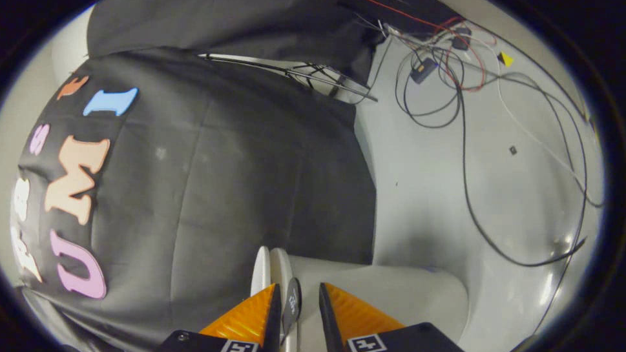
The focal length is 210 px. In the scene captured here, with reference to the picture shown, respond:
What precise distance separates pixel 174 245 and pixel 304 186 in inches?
18.53

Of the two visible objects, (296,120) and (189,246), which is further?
(296,120)

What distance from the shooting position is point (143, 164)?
1.686ft

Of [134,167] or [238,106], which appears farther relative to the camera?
[238,106]

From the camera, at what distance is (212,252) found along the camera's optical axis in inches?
20.51

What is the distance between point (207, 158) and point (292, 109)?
1.288 feet

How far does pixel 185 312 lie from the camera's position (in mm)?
427

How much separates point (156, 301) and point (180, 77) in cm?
98.5

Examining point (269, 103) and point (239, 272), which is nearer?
point (239, 272)

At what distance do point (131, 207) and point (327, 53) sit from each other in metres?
1.179

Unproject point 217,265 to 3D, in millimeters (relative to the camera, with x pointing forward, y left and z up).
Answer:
(514, 282, -301)

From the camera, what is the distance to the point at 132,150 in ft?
1.664

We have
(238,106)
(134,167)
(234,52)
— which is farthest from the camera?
(234,52)

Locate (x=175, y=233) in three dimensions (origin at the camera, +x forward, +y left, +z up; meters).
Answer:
(0.498, 0.410, -0.189)

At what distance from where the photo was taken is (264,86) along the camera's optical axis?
0.805m

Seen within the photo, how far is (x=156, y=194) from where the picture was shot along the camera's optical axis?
51.0 cm

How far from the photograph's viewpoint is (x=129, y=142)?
1.665 ft

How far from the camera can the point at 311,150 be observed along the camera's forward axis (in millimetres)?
728

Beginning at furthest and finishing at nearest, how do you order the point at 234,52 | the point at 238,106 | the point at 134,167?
the point at 234,52 > the point at 238,106 > the point at 134,167

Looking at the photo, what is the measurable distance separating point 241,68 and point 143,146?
603mm

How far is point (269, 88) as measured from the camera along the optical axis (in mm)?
808

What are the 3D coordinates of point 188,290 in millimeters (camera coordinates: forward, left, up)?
(457, 380, -399)

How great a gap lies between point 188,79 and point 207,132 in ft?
1.107
